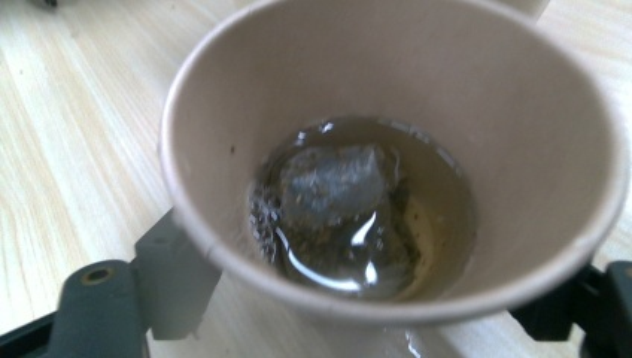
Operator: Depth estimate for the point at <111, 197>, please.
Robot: The camera is 14.5 centimetres from the point at <111, 197>.
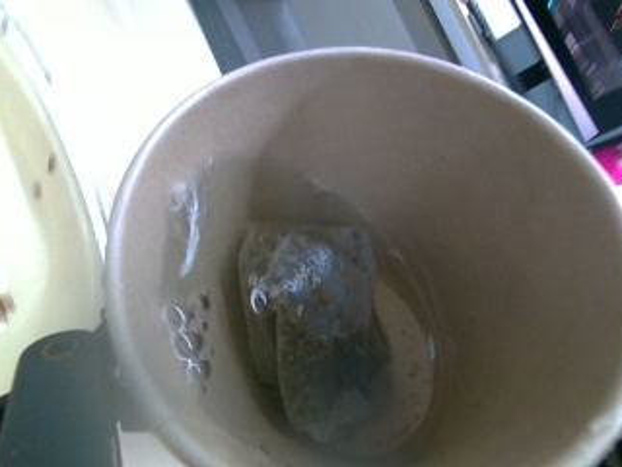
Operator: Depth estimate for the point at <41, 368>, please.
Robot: The camera is 5.9 centimetres from the point at <41, 368>.
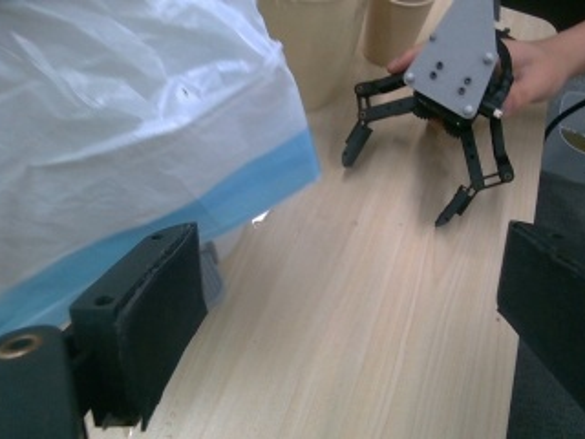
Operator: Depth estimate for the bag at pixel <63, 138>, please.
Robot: The camera is 11.2 centimetres from the bag at pixel <63, 138>.
